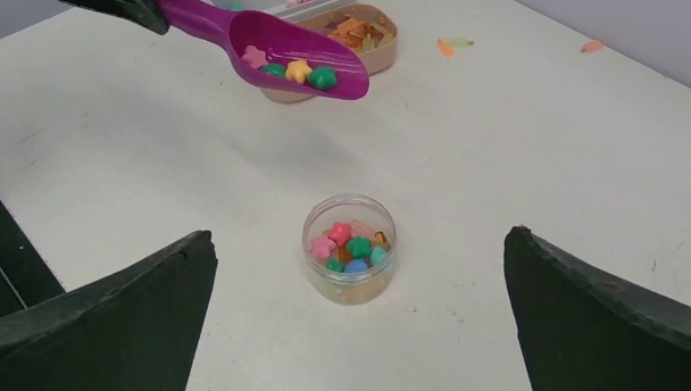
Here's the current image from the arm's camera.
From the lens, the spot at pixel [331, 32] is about 65 cm away.
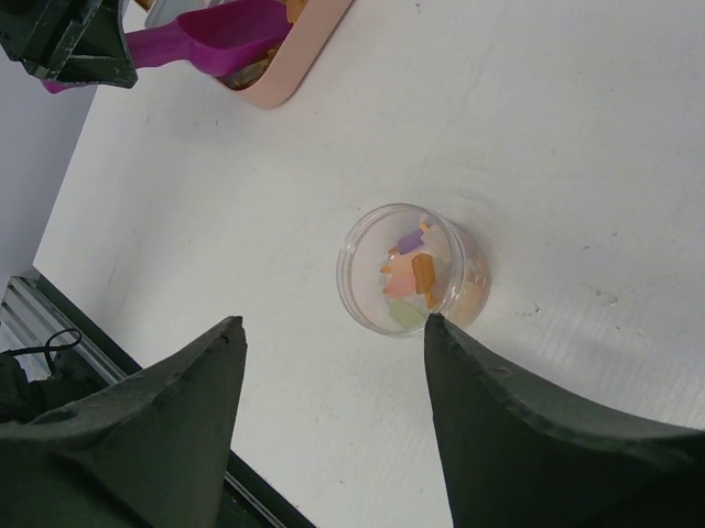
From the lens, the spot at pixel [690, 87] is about 28 cm away.
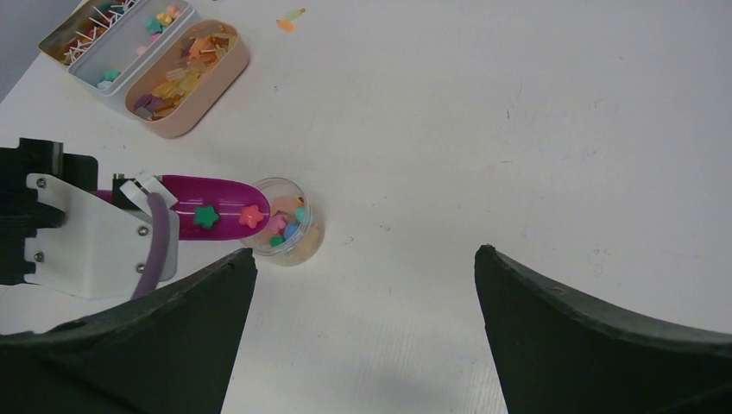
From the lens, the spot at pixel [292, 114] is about 51 cm away.
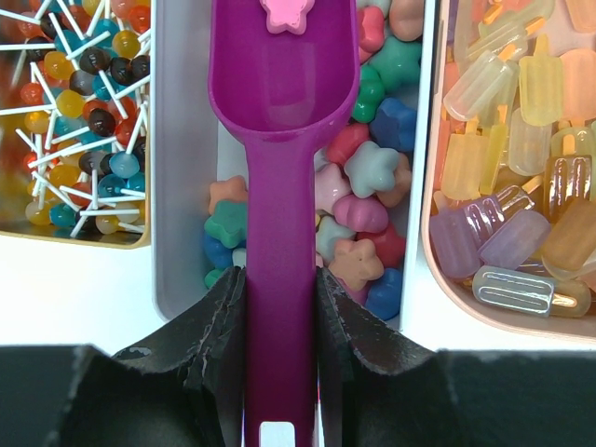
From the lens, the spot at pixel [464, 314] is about 19 cm away.
